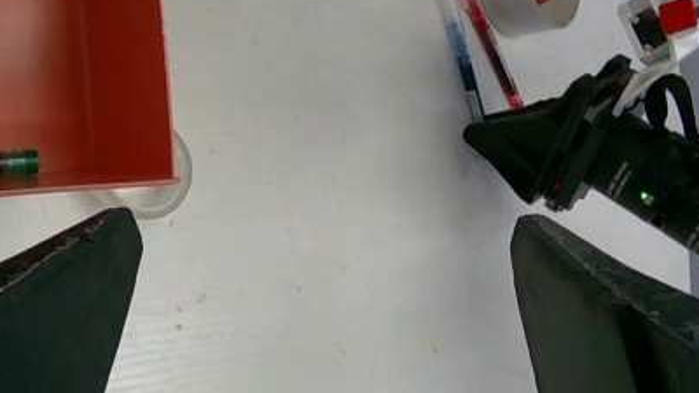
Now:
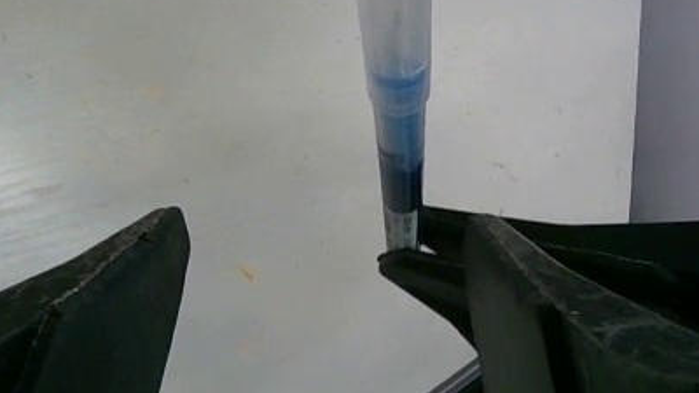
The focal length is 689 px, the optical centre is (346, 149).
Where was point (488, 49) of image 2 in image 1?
[580, 218]
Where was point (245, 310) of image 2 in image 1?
[432, 375]
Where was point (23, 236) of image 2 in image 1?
[328, 293]
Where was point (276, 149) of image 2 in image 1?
[454, 266]
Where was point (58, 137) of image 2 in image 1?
[350, 236]
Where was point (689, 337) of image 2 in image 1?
on the gripper
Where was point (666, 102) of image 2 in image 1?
out of view
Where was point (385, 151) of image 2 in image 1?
moved
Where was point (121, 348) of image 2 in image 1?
on the gripper
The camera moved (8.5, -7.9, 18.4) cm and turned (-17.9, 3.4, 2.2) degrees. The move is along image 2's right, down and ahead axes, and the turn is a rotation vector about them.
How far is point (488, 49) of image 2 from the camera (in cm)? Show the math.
Match in image 1: (580, 218)
Lens distortion: small
Corrected for the turn = (580, 218) rotated by (17.9, -3.4, -2.2) degrees = (537, -7)
Disparity in y = -7 - 49 = -56 px
Pixels from centre = -7 - 149 = -156 px
Depth = (focal length × move down - pixels from centre × move ahead) / disparity = (689 × (-7.9) - (-156) × 18.4) / (-56) = (-5443.1 - (-2870.4)) / (-56) = -2572.7 / (-56) = 45.9 cm
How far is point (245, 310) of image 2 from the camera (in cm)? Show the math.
Match in image 1: (432, 375)
Lens distortion: small
Corrected for the turn = (432, 375) rotated by (17.9, -3.4, -2.2) degrees = (391, 149)
Disparity in y = 149 - 310 = -161 px
Pixels from centre = 149 - 149 = 0 px
Depth = (focal length × move down - pixels from centre × move ahead) / disparity = (689 × (-7.9) - 0 × 18.4) / (-161) = (-5443.1 - 0) / (-161) = -5443.1 / (-161) = 33.8 cm
